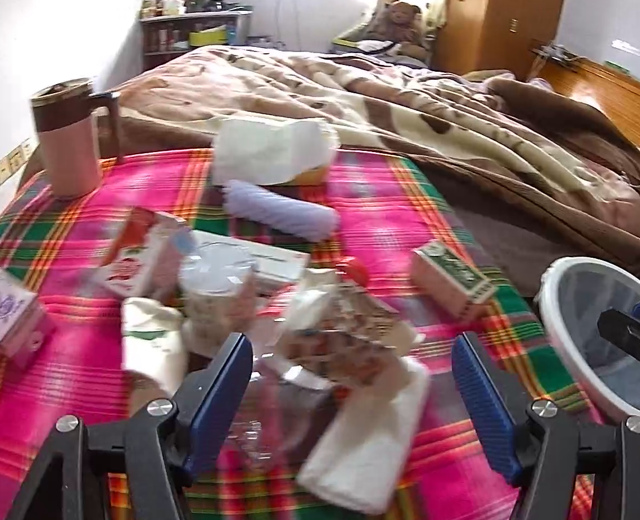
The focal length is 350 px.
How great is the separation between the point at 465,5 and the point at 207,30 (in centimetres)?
172.9

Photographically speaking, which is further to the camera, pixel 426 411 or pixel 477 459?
pixel 426 411

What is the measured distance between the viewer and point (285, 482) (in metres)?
0.163

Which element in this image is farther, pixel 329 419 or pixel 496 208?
pixel 496 208

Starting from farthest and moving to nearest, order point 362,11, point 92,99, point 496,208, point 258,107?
1. point 362,11
2. point 258,107
3. point 496,208
4. point 92,99

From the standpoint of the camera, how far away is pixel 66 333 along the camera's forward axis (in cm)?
21.1

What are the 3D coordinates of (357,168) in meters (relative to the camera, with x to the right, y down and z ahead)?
(0.048, -0.120, 0.445)

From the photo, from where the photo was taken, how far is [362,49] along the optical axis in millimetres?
2004

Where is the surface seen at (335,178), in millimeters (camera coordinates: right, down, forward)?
(18, -99, 417)

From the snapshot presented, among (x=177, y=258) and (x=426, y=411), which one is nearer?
(x=426, y=411)

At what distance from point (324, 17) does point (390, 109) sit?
2005mm

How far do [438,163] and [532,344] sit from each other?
370mm

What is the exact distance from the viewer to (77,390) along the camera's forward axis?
0.181 metres

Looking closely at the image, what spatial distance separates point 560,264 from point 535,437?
0.339 metres

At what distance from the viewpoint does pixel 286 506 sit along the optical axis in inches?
5.98

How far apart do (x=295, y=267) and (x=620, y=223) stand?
840 millimetres

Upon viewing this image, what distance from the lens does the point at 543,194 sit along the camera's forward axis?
56.4 cm

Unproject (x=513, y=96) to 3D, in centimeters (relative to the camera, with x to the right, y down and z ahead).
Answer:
(70.2, -60.0, 103.4)

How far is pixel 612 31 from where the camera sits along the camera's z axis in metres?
1.032

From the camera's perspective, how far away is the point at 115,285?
21.2 cm

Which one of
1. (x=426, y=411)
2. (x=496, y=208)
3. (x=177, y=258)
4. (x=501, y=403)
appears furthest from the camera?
(x=496, y=208)

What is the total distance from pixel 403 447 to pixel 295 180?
0.296 meters

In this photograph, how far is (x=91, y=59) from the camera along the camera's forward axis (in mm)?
1331
